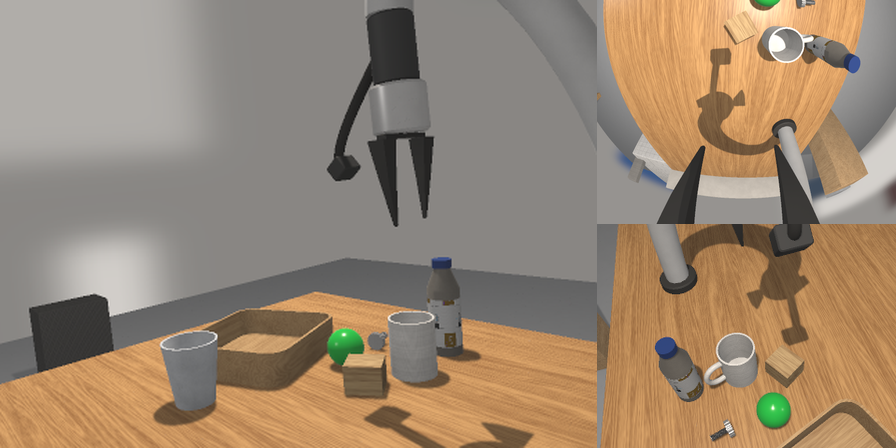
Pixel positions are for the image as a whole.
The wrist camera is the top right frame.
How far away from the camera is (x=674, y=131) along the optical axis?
441 mm

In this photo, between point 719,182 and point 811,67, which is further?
point 719,182

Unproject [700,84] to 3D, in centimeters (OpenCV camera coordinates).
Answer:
(-12.6, -7.6, 31.3)

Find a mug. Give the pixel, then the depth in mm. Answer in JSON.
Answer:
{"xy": [785, 43], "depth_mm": 244}

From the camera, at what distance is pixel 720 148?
0.516m

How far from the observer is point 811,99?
0.354 m

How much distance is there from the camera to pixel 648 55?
240mm

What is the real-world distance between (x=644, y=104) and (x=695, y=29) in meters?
0.332

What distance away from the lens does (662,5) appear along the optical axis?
6.35 inches

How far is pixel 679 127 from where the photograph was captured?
42.7 cm

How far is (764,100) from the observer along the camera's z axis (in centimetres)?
35.6

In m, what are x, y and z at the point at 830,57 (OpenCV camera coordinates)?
(0.147, -0.095, 0.164)

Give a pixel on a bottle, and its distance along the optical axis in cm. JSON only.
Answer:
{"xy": [833, 53], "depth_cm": 15.5}

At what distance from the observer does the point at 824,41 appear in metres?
0.176

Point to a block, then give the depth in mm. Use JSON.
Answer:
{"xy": [741, 27], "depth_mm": 194}

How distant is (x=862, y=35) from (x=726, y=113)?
1.885 meters

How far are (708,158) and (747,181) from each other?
35.3 centimetres

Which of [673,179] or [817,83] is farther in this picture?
[673,179]

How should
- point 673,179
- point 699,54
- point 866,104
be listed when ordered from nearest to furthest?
point 699,54
point 673,179
point 866,104

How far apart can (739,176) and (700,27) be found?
32.51 inches

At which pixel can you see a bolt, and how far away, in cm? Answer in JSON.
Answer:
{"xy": [803, 1], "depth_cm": 15.8}
